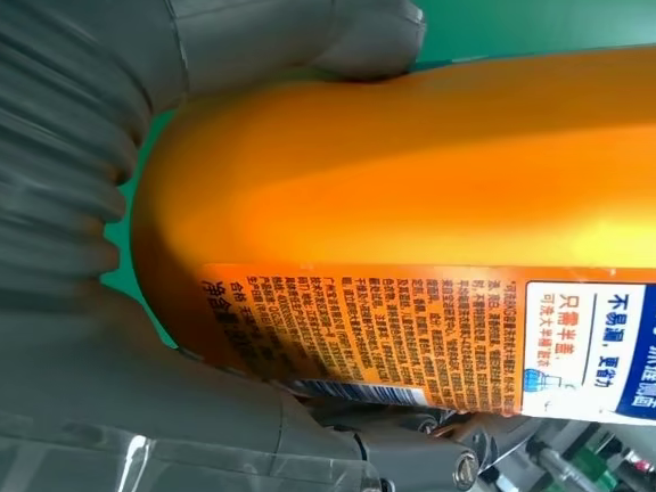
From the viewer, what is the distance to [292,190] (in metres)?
0.09

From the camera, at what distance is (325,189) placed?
0.09m

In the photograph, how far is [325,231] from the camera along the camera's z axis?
8.9cm

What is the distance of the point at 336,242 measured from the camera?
8.8 centimetres

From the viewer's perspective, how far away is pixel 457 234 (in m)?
0.08

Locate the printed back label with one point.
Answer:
(570, 342)

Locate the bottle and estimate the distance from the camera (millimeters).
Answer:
[481, 171], 82 millimeters

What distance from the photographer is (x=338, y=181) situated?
3.46 inches

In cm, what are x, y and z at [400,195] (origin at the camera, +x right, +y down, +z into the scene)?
(1.3, -0.9, 8.4)

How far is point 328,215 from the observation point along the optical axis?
88mm

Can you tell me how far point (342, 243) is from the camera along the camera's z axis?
88mm
